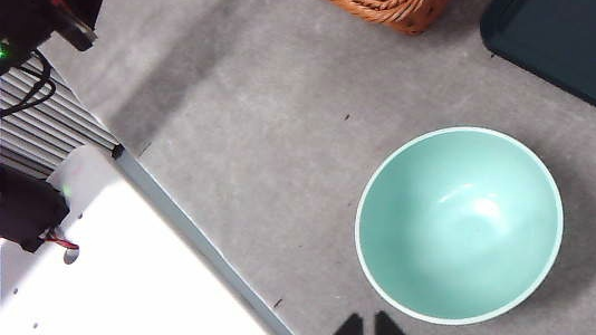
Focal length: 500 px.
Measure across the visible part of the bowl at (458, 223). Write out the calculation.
Actual size ≈ 11.8 cm
Opposite edges: (355, 226), (563, 226)
Size in the image = 563 − 355 = 208 px
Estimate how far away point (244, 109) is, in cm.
45.6
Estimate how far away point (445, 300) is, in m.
0.306
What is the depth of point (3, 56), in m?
0.354
